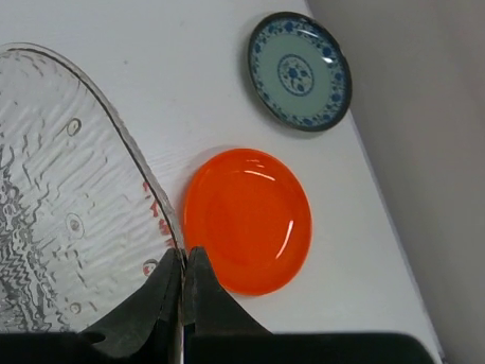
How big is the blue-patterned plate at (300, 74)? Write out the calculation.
True size ≈ 15.0 cm
Edges: (271, 15), (327, 128)
Size in pixels = √((327 - 271)² + (128 - 15)²) = 126 px
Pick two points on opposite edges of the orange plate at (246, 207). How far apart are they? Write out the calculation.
True size ≈ 15.1 cm
Edges: (202, 166), (296, 273)
Size in pixels = √((296 - 202)² + (273 - 166)²) = 142 px
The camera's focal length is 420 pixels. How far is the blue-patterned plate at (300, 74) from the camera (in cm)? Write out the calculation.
Depth = focal length × true size / size in pixels = 420 × 15.0 / 126 = 50.0 cm
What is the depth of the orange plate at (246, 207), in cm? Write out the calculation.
Depth = focal length × true size / size in pixels = 420 × 15.1 / 142 = 44.7 cm
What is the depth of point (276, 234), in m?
0.452
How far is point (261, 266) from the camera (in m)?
0.437
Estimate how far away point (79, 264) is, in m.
0.185
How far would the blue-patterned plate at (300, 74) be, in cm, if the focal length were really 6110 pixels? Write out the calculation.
Depth = focal length × true size / size in pixels = 6110 × 15.0 / 126 = 727.4 cm
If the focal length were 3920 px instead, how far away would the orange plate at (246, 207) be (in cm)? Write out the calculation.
Depth = focal length × true size / size in pixels = 3920 × 15.1 / 142 = 416.8 cm
